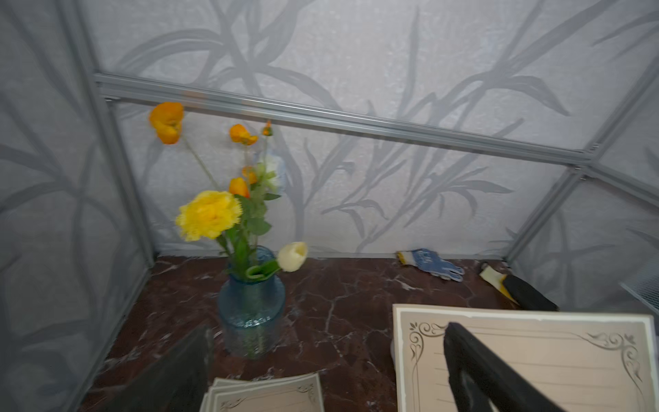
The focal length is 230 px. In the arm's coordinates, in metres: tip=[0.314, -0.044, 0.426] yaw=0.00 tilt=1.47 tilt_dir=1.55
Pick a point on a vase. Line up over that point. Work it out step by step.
Vase: pixel (251, 302)
Spot straight below the gripper: below the image
Offset right in the image ≈ -0.084 m
Offset up in the image ≈ 0.195 m
Image right, in the arm's axes = (cos(yaw), sin(yaw)) = (cos(0.00), sin(0.00)) = (1.000, 0.000)
Image up, in the arm's axes = (-sin(yaw), cos(yaw)) = (0.000, 1.000)
Move = offset right * image right + offset up * image up = -0.084 * (1.000, 0.000) + 0.195 * (0.000, 1.000) = (-0.084, 0.195) m
Goal = tip + move = (0.314, -0.044) + (-0.084, 0.195) = (0.230, 0.151) m
Distance to move = sqrt((-0.084)^2 + 0.195^2) = 0.212 m
Lined up already (within 0.02 m)? 0.212 >= 0.02, so no
